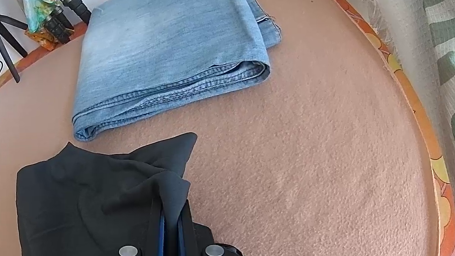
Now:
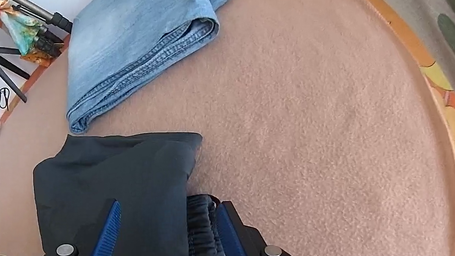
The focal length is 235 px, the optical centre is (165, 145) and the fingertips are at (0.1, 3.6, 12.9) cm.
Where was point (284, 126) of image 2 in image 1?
[312, 192]
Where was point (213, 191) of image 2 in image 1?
[234, 242]
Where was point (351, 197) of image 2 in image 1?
out of view
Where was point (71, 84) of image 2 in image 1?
[83, 83]
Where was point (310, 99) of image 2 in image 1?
[338, 171]
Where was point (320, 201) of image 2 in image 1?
out of view
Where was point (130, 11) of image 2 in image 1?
[169, 22]
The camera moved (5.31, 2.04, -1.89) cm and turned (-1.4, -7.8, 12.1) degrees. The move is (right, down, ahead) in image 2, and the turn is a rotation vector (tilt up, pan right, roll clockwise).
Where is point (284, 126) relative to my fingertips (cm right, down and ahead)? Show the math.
Match in image 1: (312, 192)
Lens distortion: too large to triangulate
Depth by eye: about 15.8 cm
Right of the camera: about 8.8 cm
Down from the camera: about -1.5 cm
Offset = (right, down, depth) - fingertips = (8.8, -1.5, 15.8) - (0.1, 3.6, 12.9) = (8.7, -5.1, 2.9) cm
If I closed now, would that point be between the fingertips? no
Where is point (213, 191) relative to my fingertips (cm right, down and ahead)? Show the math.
Match in image 1: (234, 242)
Lens distortion: too large to triangulate
Depth by eye: about 17.7 cm
Right of the camera = (x - centre x) * depth / focal length = (213 - 165) * 17.7 / 235 = 3.6 cm
Down from the camera = (y - centre y) * depth / focal length = (191 - 145) * 17.7 / 235 = 3.5 cm
Offset = (right, down, depth) - fingertips = (3.6, 3.5, 17.7) - (0.1, 3.6, 12.9) = (3.5, -0.1, 4.8) cm
If I closed now, would that point be between the fingertips? no
